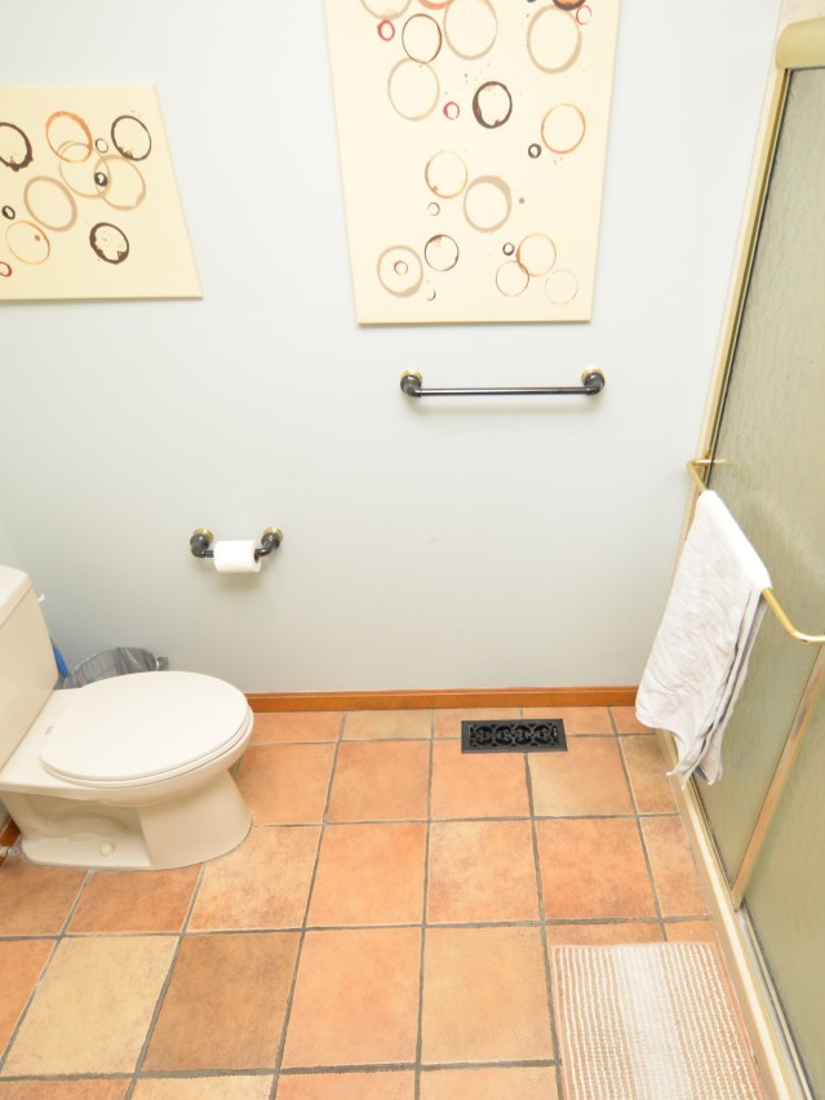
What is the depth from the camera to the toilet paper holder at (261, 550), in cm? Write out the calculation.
Opposite edges: (189, 546), (282, 544)
Physical span across the view ≈ 27.3 cm
Span in the image = sqrt((282 - 189)^2 + (546 - 544)^2) = 93 px
Focal length ≈ 640 px
Depth = focal length * physical span / span in the image = 640 * 27.3 / 93 = 187.9 cm
